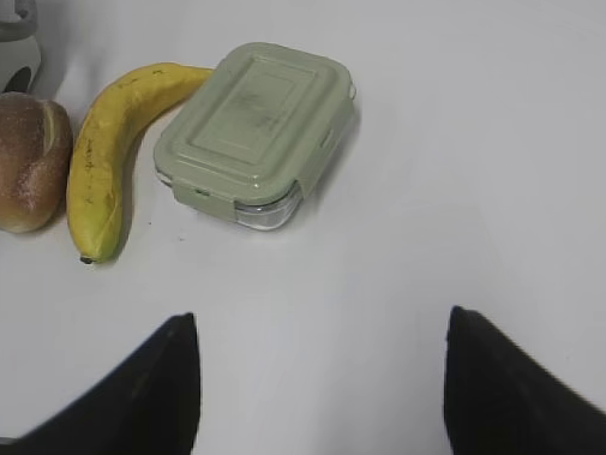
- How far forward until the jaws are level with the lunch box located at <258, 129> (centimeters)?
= 29.2
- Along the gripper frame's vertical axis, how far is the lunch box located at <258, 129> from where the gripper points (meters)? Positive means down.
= 0.028
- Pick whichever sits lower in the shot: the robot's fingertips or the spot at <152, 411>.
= the spot at <152, 411>
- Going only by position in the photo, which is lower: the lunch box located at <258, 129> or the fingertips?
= the fingertips
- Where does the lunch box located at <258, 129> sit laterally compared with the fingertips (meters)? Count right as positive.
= -0.037
